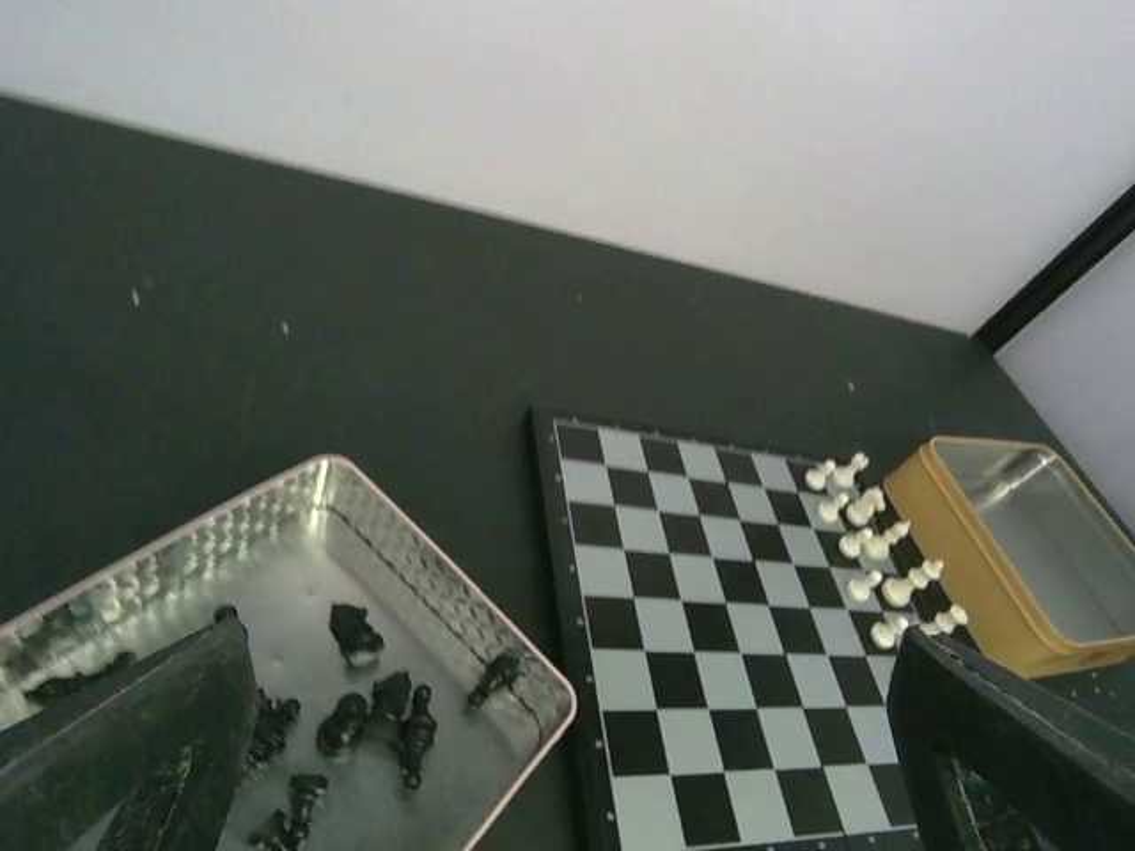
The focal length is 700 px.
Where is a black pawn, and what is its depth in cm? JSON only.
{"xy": [419, 726], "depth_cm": 30.5}
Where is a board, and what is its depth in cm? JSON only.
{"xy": [731, 674], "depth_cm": 38.7}
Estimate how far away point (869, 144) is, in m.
0.69
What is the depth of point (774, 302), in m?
0.73
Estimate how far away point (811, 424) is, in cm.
60.7
